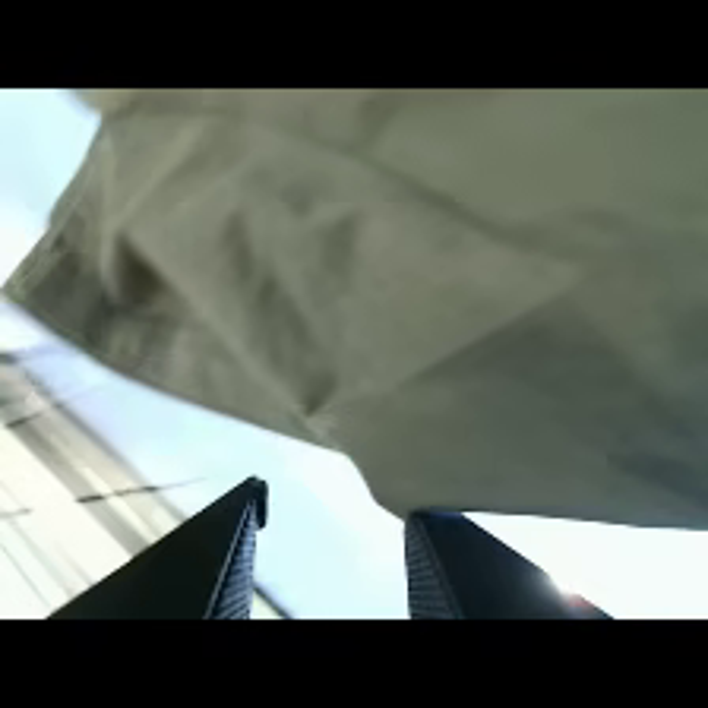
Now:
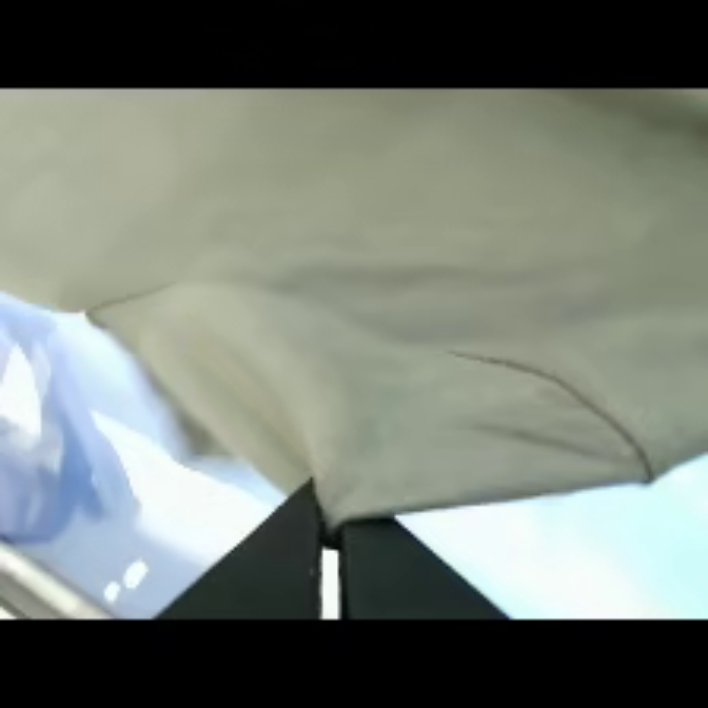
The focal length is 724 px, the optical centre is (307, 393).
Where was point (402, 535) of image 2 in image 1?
on the gripper
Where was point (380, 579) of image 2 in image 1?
on the gripper
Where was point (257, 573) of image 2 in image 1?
on the gripper
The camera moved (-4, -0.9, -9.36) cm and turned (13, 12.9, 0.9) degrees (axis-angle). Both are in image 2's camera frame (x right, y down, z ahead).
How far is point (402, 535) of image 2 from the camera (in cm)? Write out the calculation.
Same point in image 1: it moves with the camera, so can't triangulate
Depth ≈ 13.4 cm
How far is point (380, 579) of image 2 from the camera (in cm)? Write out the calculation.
Same point in image 1: it moves with the camera, so can't triangulate
Depth ≈ 11.4 cm
